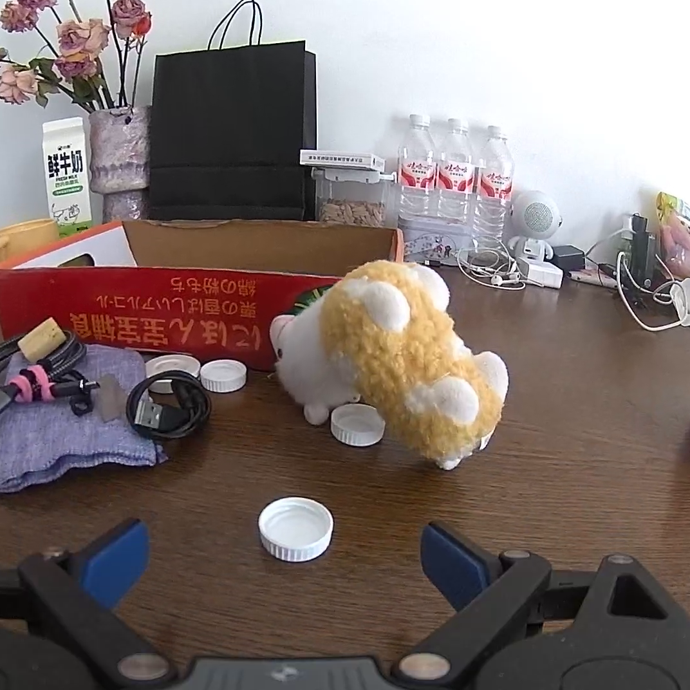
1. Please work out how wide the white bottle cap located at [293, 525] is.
0.030 m
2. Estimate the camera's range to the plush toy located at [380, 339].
0.198 m
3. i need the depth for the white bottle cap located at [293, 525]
0.195 m
